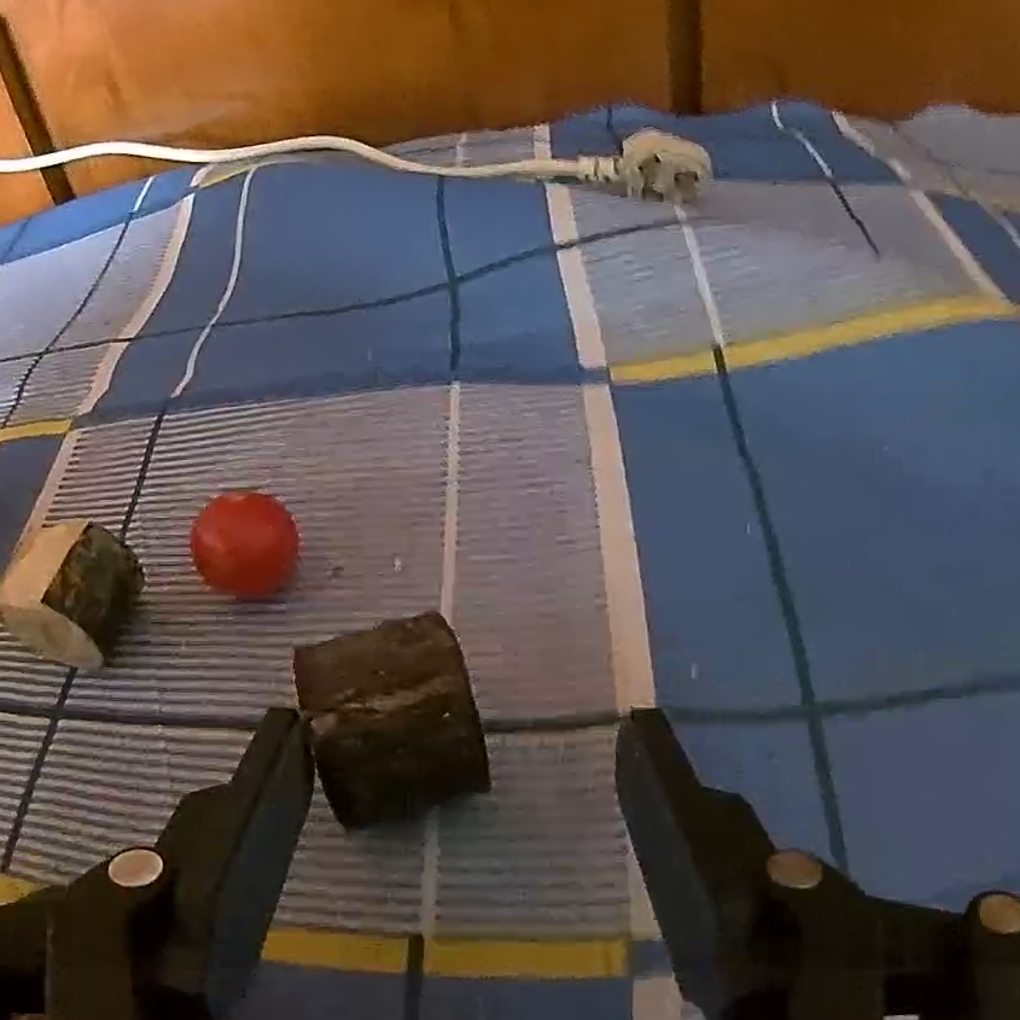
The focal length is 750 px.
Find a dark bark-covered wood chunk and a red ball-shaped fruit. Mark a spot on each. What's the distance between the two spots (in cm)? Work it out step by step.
Dark bark-covered wood chunk: at (389, 705), depth: about 11.0 cm
Red ball-shaped fruit: at (240, 536), depth: about 15.9 cm
Difference across the image: about 4.5 cm
Depth difference = 15.9 - 11.0 = 4.9 cm
Straight-line distance = sqrt(difference across the image^2 + depth difference^2) = sqrt(4.5^2 + 4.9^2) = 6.7 cm
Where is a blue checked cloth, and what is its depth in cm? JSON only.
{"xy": [1006, 536], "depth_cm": 14.9}
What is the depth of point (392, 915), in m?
0.12
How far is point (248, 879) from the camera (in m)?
0.08
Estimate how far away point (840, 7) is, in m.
0.29
